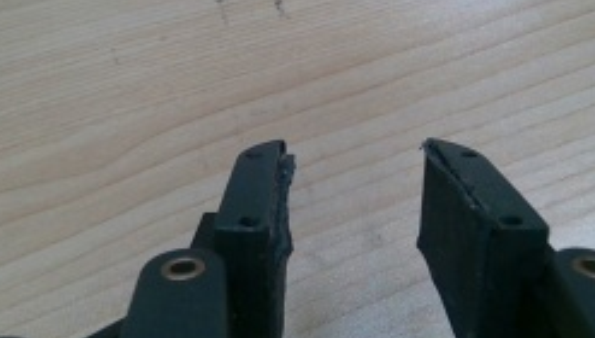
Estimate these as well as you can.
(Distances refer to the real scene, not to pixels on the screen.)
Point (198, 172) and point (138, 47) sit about 63 millimetres from each other.
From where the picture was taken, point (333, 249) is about 144 millimetres away.
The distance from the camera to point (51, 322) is 142 millimetres.
